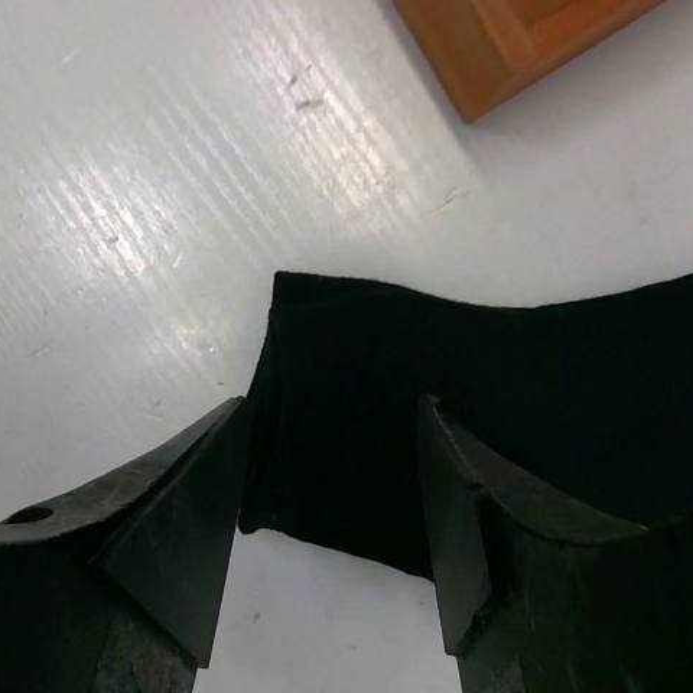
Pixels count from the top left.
(1) how much to nudge the hand left or right for the orange divided tray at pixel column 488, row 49
Round it. Tell me briefly.
Solution: About 3 centimetres to the right.
(2) How far does the hand need to go straight ahead to be even with the orange divided tray? Round it. Tell me briefly.
Solution: Roughly 5 centimetres.
